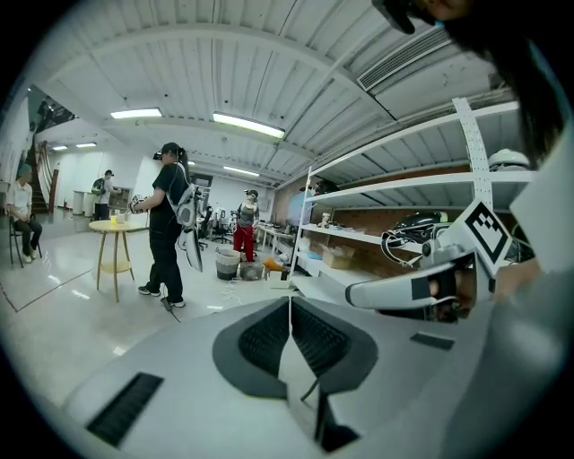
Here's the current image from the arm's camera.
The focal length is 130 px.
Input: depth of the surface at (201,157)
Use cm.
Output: 386.0
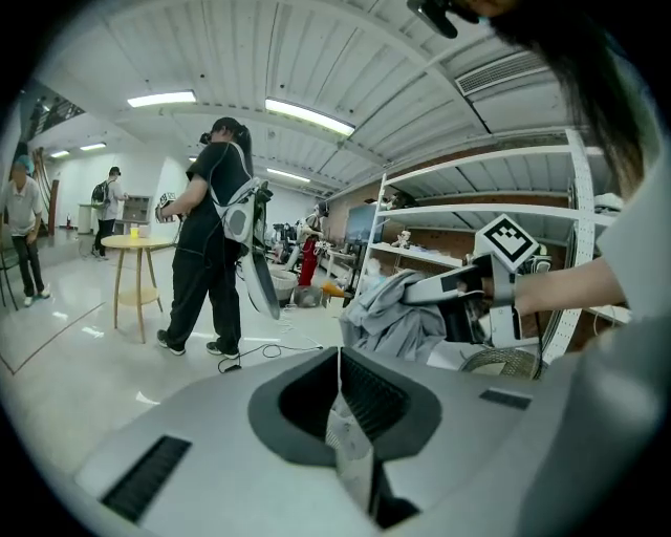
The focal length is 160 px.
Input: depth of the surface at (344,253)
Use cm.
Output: 348.8
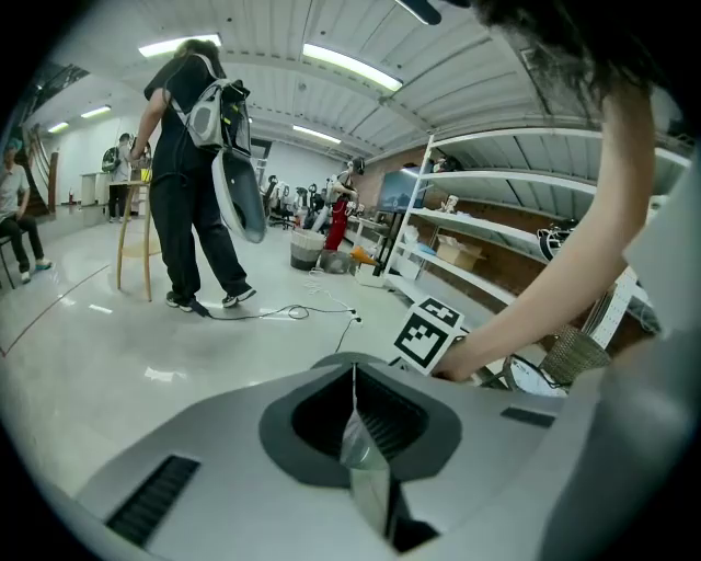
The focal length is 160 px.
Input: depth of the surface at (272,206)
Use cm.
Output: 393.8
